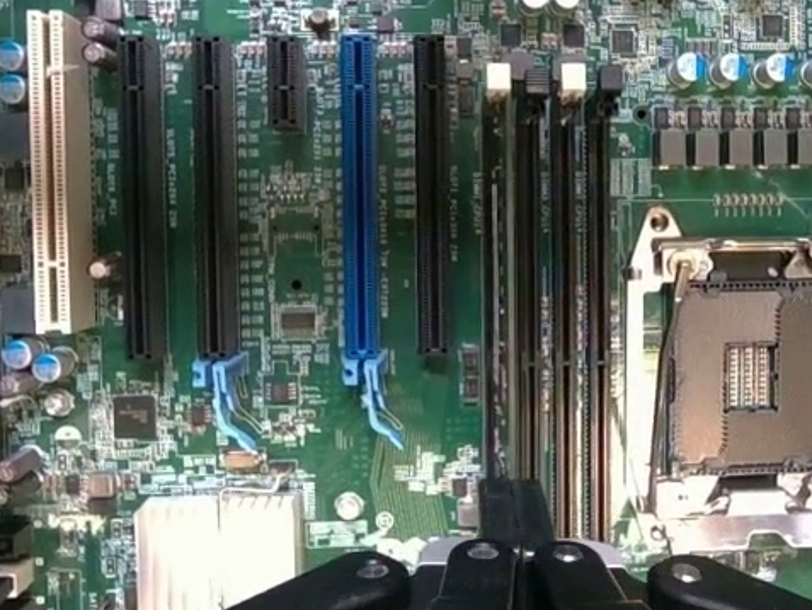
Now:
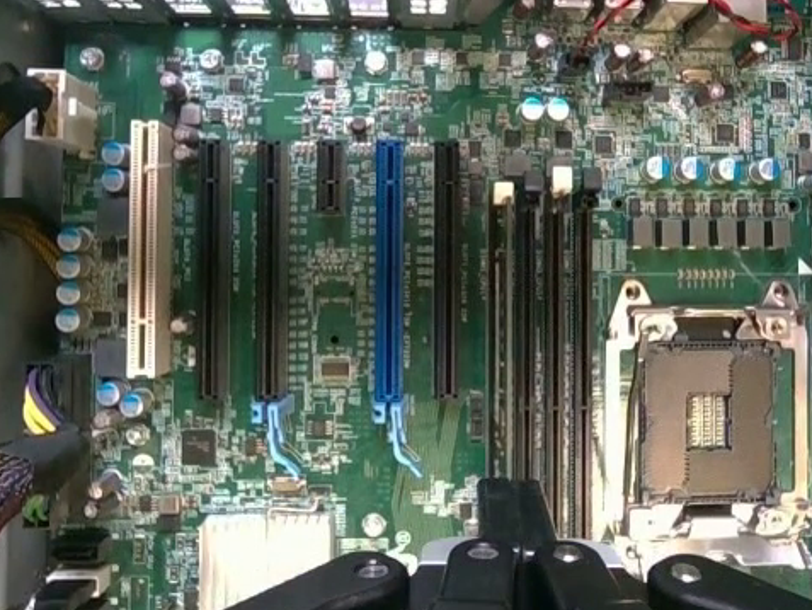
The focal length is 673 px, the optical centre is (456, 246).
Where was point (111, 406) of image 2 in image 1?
[21, 369]
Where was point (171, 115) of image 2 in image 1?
[83, 7]
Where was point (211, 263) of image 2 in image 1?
[139, 191]
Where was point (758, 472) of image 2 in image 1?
[809, 437]
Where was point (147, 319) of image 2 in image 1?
[58, 261]
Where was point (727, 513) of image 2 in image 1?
[772, 485]
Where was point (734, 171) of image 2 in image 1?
[785, 70]
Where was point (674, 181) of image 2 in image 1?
[710, 86]
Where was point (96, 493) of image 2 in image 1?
[6, 474]
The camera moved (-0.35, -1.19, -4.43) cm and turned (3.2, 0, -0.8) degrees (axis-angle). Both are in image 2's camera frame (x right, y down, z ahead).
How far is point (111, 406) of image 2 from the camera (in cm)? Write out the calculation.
In image 1: (21, 369)
Lens distortion: small
Without the rotation = (21, 369) rotated by (-3.2, 0, 0.8) degrees = (14, 402)
Parallax in x = 14 - 111 = -97 px
Pixels from centre = 14 - 456 = -442 px
Depth = (focal length · move right - pixels from centre · move ahead) / parallax = (673 · (-0.35) - (-442) · (-4.43)) / (-97) = (-235.55 - 1958.06) / (-97) = -2193.61 / (-97) = 22.6 cm
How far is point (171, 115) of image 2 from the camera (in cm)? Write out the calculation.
In image 1: (83, 7)
Lens distortion: small
Without the rotation = (83, 7) rotated by (-3.2, 0, 0.8) degrees = (93, 43)
Parallax in x = 93 - 171 = -78 px
Pixels from centre = 93 - 456 = -363 px
Depth = (focal length · move right - pixels from centre · move ahead) / parallax = (673 · (-0.35) - (-363) · (-4.43)) / (-78) = (-235.55 - 1608.09) / (-78) = -1843.64 / (-78) = 23.6 cm
